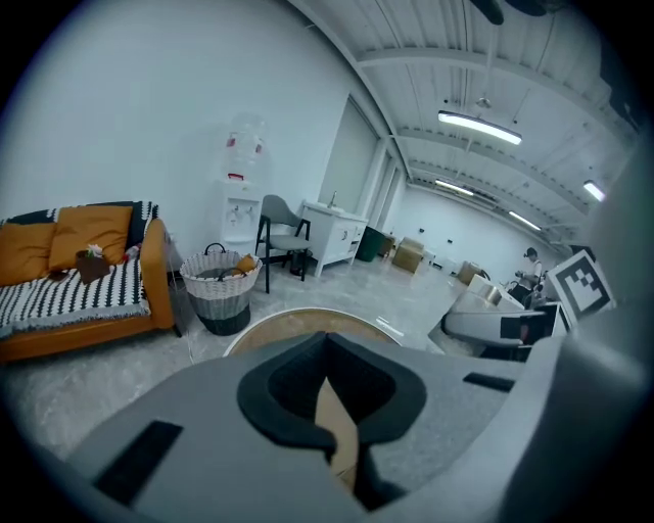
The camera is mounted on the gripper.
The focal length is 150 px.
Q: Does the surface at (372, 277) lie farther from the camera than the surface at (310, 239)?
A: yes
Q: Is the surface at (440, 264) more in the foreground than the surface at (213, 289)?
A: no
Q: What's the depth to the surface at (402, 267) (metres)? Leave out the unit.
A: 3.37
